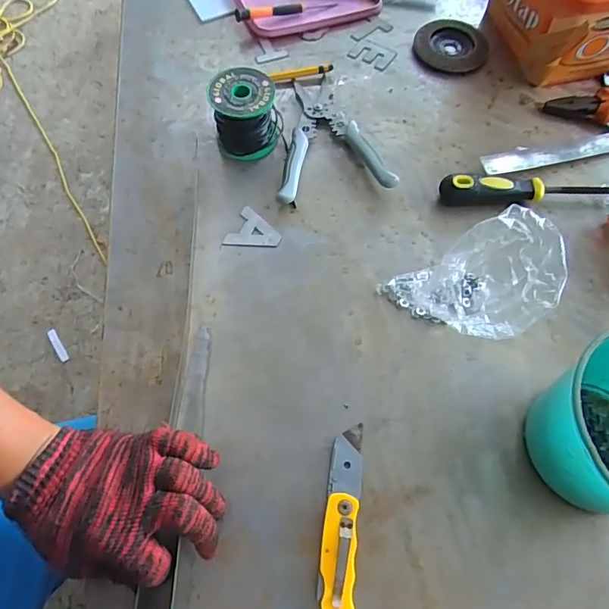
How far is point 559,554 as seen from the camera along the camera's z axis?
0.368m

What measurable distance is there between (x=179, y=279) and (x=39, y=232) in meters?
1.129

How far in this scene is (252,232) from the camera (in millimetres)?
496

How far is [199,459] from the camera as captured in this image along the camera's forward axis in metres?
0.355

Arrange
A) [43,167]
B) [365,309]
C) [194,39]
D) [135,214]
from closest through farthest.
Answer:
[365,309], [135,214], [194,39], [43,167]

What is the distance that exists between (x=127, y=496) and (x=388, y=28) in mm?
645

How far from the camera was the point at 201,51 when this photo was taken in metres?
0.622

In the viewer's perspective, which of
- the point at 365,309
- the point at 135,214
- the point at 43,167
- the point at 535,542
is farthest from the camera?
the point at 43,167

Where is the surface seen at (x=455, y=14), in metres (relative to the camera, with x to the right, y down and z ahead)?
(0.212, -0.407, 0.659)

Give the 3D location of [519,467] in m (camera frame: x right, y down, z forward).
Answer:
(0.182, 0.138, 0.399)

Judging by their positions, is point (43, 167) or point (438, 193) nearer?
point (438, 193)

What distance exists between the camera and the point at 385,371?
43.6 centimetres

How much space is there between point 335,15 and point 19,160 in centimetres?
129.8

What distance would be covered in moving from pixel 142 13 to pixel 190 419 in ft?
1.903

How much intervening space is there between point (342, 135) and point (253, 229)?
0.162 metres

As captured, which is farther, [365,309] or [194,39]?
[194,39]

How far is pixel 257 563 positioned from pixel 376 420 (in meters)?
0.148

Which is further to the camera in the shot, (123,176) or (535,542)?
(123,176)

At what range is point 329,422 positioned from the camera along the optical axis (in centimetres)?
41.1

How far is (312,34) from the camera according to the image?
2.076 ft

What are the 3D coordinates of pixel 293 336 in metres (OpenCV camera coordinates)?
(-0.010, 0.031, 0.446)

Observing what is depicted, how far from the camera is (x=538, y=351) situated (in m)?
0.446

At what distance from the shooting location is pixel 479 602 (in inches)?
13.93
